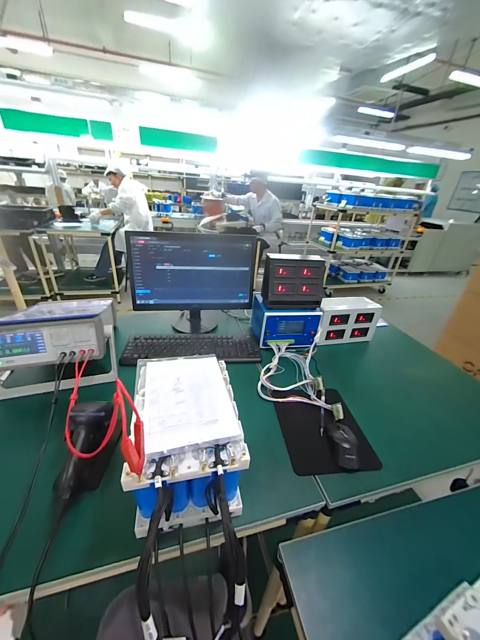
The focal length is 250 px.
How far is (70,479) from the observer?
418mm

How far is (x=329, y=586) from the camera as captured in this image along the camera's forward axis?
1.404 ft

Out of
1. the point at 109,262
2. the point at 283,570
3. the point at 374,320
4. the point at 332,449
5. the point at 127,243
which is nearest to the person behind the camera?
the point at 283,570

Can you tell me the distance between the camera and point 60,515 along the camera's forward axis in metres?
0.398

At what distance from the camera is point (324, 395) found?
68.7cm

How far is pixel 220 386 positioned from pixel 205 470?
0.155 meters

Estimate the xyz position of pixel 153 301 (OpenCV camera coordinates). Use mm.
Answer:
(-308, -66, 892)

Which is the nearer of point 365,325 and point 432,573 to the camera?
point 432,573

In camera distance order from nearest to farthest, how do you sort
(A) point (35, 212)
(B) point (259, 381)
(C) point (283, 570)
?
(C) point (283, 570), (B) point (259, 381), (A) point (35, 212)

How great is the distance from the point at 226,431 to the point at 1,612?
1.233 ft

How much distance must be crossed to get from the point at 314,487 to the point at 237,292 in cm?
64.3

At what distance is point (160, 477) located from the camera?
33.8 cm

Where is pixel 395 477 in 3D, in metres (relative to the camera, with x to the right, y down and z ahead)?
(0.627, 0.635, 1.006)

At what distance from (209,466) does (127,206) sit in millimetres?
2729

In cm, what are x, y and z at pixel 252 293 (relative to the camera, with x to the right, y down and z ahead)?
(4.7, -10.1, 94.8)

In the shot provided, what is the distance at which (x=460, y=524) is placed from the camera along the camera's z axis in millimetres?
601

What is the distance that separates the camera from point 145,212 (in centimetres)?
258.9

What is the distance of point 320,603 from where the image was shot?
0.411m

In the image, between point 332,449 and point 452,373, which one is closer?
point 332,449

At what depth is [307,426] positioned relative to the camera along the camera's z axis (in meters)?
0.614

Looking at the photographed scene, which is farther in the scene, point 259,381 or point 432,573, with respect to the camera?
point 259,381

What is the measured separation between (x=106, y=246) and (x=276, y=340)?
2.296 m

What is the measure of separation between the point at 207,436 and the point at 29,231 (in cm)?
259.2
